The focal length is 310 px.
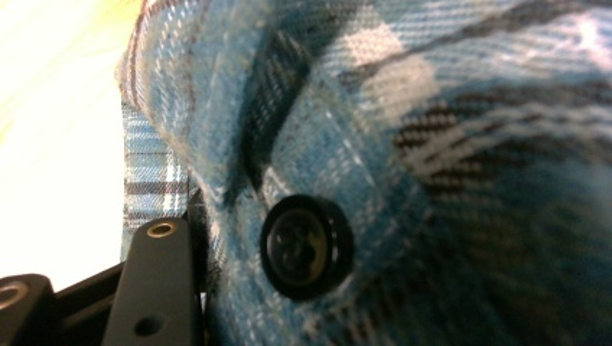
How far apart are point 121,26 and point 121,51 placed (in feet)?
0.044

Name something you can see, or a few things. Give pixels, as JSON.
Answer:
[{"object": "shirt", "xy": [446, 108]}, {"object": "black button", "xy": [306, 244]}]

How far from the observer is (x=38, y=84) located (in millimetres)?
148

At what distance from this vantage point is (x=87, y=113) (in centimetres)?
14.5

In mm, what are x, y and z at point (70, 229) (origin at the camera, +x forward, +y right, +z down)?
(135, -102, 25)

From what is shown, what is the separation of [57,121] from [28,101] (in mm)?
18

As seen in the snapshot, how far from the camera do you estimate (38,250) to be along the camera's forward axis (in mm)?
134

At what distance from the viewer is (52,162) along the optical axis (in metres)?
0.141

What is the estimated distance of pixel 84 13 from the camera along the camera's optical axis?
155mm

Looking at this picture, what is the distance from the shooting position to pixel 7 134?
0.144m

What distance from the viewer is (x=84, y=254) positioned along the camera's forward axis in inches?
5.22

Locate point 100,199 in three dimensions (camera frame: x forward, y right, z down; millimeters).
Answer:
(137, -91, 12)

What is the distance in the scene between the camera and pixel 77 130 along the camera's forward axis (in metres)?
0.144
